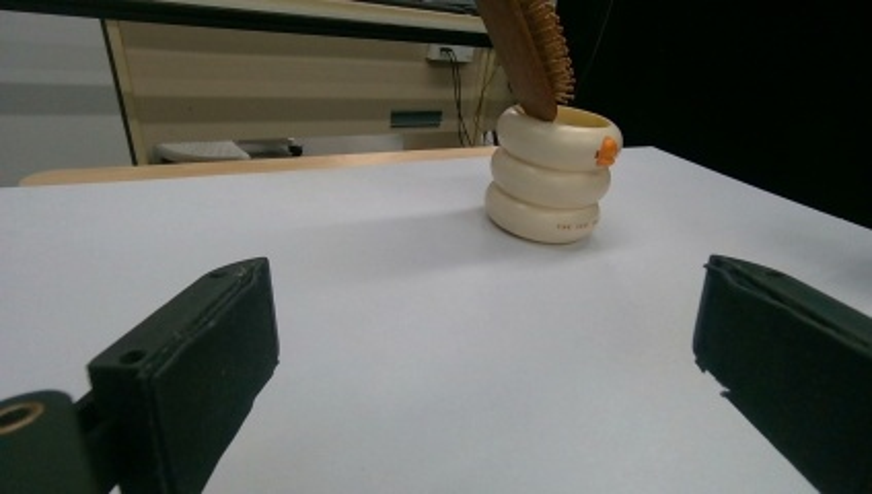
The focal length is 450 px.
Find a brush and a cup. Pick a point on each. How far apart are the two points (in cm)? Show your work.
Brush: at (533, 50), depth ~ 30.2 cm
Cup: at (550, 173), depth ~ 34.7 cm
Difference across the image ~ 8.0 cm
Depth difference = 34.7 - 30.2 = 4.5 cm
Straight-line distance = sqrt(difference across the image**2 + depth difference**2) = sqrt(8.0**2 + 4.5**2) = 9.2 cm
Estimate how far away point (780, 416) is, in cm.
7.4
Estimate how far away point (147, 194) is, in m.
0.37
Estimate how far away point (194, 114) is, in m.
1.31
